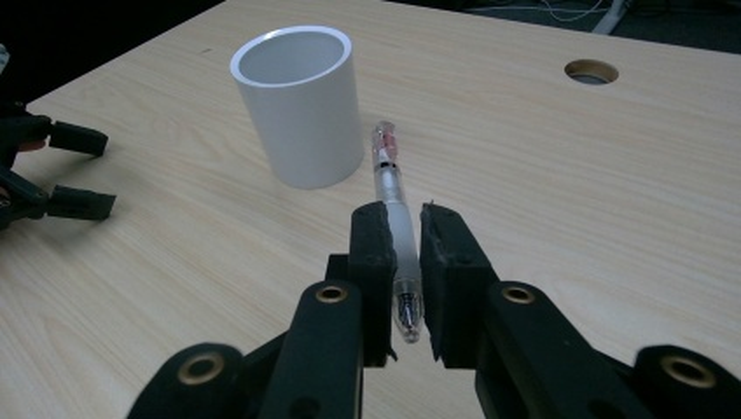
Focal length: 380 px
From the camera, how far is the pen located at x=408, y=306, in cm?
The depth is 9.1 cm.
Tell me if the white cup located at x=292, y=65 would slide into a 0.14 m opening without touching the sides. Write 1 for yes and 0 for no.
1
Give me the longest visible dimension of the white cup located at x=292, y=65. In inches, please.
I make the white cup located at x=292, y=65 about 4.8 in.
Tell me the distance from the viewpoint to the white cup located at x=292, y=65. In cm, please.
Looks like 30.8 cm.
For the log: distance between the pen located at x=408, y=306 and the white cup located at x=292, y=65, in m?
Looks like 0.269 m.
